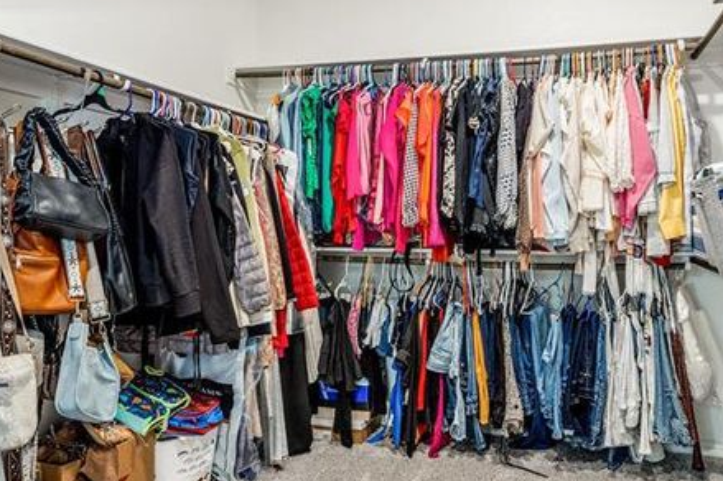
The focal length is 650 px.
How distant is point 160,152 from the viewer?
2320 millimetres

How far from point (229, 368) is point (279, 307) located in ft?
1.08

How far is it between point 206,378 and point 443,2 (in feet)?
7.40

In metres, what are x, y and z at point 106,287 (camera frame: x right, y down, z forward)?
(-0.83, 0.15, 2.17)

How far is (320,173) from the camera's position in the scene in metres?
3.31

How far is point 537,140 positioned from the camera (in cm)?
292

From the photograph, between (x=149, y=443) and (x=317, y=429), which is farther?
(x=317, y=429)

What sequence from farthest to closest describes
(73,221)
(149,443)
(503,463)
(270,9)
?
(270,9) > (503,463) > (149,443) > (73,221)

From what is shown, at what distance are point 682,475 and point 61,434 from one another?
8.25 ft

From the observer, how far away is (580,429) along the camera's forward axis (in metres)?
3.00

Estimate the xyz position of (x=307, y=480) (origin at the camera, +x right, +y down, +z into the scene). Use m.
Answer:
(-0.23, 1.03, 2.88)

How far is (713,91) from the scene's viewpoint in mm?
3030

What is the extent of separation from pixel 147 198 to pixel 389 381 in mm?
1595

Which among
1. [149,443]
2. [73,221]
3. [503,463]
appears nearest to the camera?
[73,221]

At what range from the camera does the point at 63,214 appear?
1.91 m

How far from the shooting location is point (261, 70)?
3534 millimetres

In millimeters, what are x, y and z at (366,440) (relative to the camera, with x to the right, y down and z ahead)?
(33, 1011, 3348)

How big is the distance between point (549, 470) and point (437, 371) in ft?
2.15

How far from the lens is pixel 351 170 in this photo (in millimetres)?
3212

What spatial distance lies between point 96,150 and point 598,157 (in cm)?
204

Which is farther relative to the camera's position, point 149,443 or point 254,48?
point 254,48

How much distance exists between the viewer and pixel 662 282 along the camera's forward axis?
2957mm

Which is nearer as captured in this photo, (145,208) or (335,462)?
(145,208)
